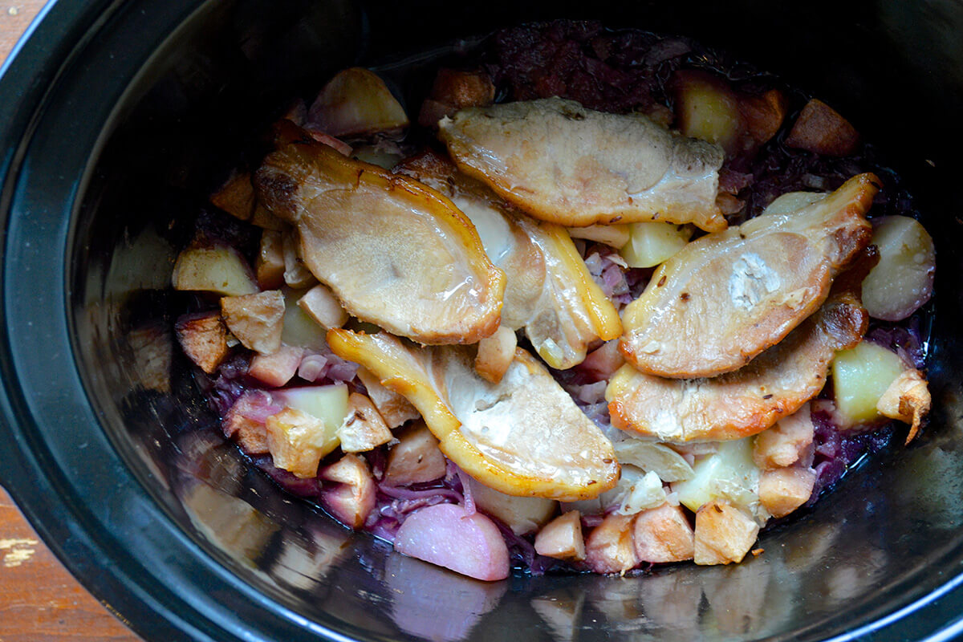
Q1. Hey, how wide's the seared meat located at [492, 418]? Roughly is fine.
A1. 2 inches

Q2. Roughly how long would you say the browned pork slice located at [587, 164] is? Roughly is fine.
A2. 4 inches

Q3. Does the potato chunk located at [356, 105] measure less than 3 inches from side to side? Reply YES or NO.
A3. YES

Q4. Looking at this picture, how long is the seared meat located at [492, 418]? Roughly is fine.
A4. 5 inches

